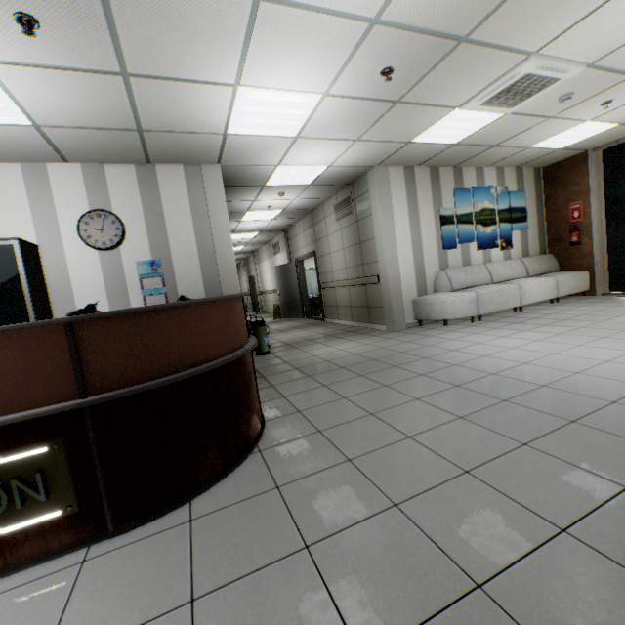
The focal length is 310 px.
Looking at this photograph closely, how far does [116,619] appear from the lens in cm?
123

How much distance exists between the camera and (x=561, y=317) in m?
5.49

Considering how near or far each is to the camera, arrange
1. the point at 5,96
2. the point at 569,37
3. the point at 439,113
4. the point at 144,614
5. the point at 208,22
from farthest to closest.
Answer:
the point at 439,113
the point at 569,37
the point at 5,96
the point at 208,22
the point at 144,614

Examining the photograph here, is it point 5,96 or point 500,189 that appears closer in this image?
point 5,96

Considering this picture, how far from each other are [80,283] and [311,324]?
19.5 ft

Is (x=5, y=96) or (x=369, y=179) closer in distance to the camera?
(x=5, y=96)

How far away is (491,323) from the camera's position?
5.82 metres

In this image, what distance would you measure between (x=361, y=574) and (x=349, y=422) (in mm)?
1377

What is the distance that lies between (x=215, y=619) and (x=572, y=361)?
383 centimetres

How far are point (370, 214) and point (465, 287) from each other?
102 inches

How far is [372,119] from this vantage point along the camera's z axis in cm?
426

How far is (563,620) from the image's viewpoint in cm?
102

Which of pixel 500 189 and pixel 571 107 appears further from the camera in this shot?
pixel 500 189

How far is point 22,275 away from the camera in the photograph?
12.2 ft

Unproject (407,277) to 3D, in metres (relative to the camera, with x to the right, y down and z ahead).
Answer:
(1.98, -0.72, 6.50)

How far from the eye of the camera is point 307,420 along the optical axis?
2.79 metres

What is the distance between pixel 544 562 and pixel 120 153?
18.3 ft

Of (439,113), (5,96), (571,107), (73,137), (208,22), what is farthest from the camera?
(571,107)

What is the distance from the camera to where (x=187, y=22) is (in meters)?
2.38

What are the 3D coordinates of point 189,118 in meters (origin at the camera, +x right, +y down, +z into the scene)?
(-1.43, -2.26, 3.64)

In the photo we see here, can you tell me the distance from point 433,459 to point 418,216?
5.64 metres

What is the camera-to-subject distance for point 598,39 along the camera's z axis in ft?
10.7

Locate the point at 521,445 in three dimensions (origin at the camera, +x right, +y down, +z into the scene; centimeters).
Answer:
(133, 84, 198)
